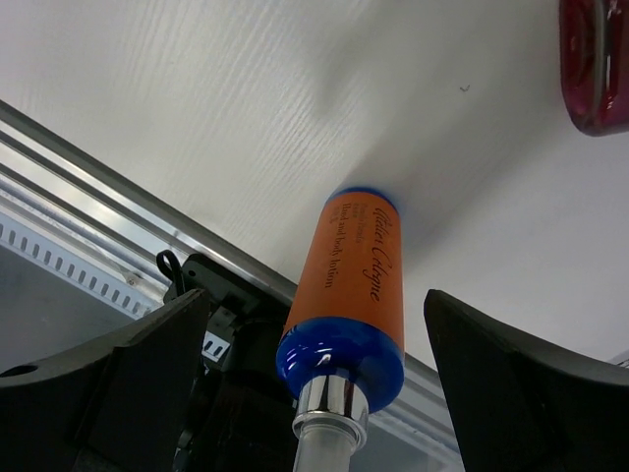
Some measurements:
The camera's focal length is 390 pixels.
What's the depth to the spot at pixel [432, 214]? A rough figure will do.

approximately 27 centimeters

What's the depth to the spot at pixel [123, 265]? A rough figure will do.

approximately 33 centimeters

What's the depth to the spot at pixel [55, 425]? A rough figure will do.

approximately 6 centimeters

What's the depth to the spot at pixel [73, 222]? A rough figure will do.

approximately 32 centimeters

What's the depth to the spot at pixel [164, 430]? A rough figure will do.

approximately 11 centimeters

